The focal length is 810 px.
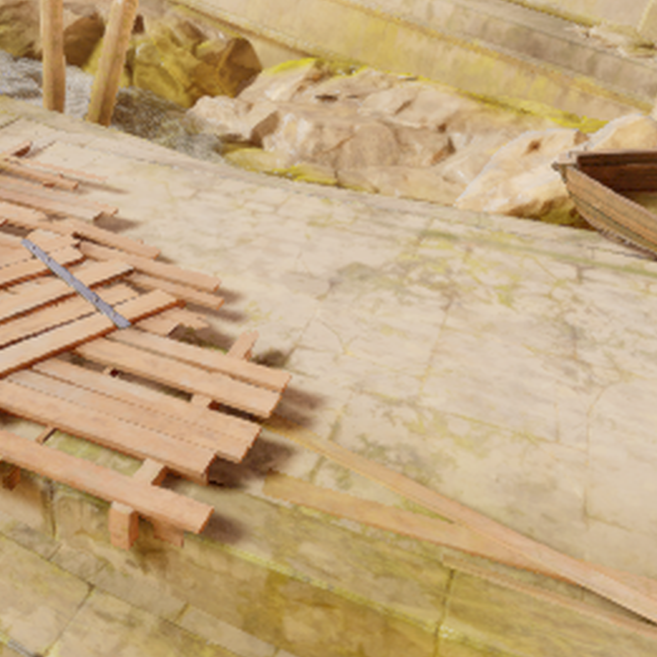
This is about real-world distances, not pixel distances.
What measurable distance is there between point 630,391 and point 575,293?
5.07 feet

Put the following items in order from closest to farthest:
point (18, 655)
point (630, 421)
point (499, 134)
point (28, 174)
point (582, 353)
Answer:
point (18, 655) → point (630, 421) → point (582, 353) → point (28, 174) → point (499, 134)

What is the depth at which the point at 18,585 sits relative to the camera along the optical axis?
17.2 feet

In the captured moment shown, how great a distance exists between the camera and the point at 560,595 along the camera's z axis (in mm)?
5328

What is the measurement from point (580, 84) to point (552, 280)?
15.6 ft

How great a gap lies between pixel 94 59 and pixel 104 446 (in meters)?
10.3

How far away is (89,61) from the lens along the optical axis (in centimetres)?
1381

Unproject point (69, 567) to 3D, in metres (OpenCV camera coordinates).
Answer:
(-1.72, 1.52, 5.47)

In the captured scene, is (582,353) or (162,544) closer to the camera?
(162,544)

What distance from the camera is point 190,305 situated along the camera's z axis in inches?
297

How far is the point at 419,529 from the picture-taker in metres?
5.55

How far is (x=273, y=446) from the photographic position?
6055 mm

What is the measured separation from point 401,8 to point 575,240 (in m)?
5.53

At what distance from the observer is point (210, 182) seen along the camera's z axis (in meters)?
10.0

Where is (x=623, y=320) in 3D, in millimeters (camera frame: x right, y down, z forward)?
(2695, -160, 8112)

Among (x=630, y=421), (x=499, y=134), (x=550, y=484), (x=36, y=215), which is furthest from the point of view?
(x=499, y=134)

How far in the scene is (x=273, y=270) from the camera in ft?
27.0

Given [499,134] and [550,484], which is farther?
[499,134]

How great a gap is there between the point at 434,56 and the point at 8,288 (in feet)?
27.3

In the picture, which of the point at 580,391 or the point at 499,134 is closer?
the point at 580,391

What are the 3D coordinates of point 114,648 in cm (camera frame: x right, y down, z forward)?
(-131, 186, 512)

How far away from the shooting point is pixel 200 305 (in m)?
7.57

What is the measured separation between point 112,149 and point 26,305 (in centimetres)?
448
